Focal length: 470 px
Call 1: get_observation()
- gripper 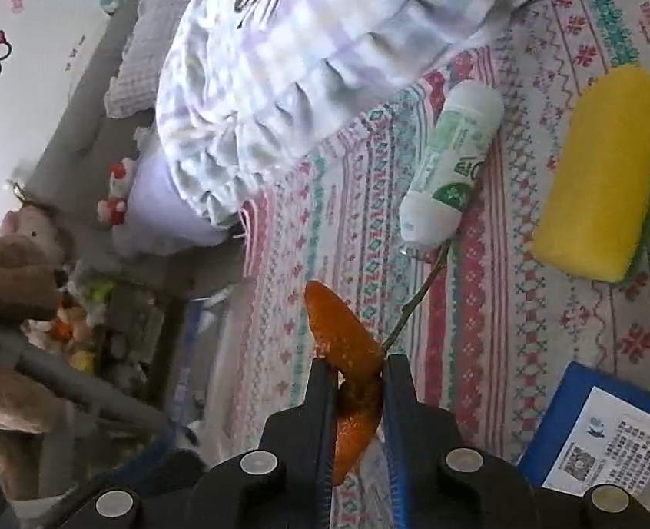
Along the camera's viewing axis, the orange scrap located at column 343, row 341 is 11 cm out.
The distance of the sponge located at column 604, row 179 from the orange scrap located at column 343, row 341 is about 12 cm.
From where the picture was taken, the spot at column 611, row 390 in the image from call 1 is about 15 cm away.
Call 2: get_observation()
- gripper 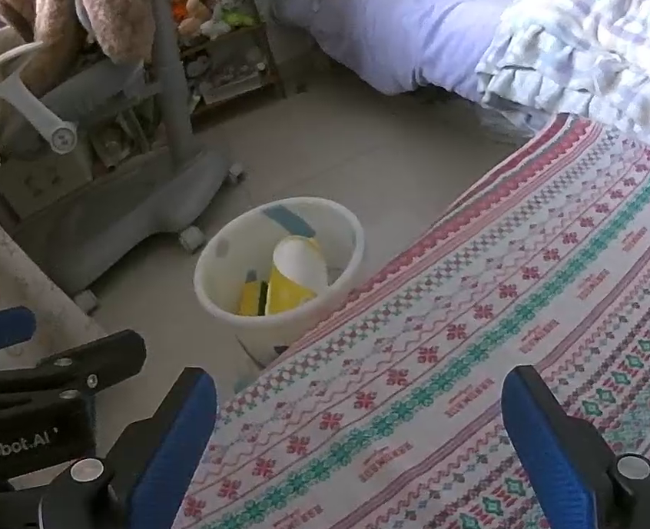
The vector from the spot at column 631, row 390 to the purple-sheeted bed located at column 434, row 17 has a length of 86 cm.
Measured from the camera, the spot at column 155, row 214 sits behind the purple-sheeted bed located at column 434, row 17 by 28 cm.
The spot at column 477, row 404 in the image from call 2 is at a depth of 28 cm.
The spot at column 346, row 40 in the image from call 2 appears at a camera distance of 131 cm.
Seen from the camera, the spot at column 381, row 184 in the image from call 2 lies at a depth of 111 cm.
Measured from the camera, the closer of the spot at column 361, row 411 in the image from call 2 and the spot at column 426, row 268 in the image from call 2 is the spot at column 361, row 411 in the image from call 2.
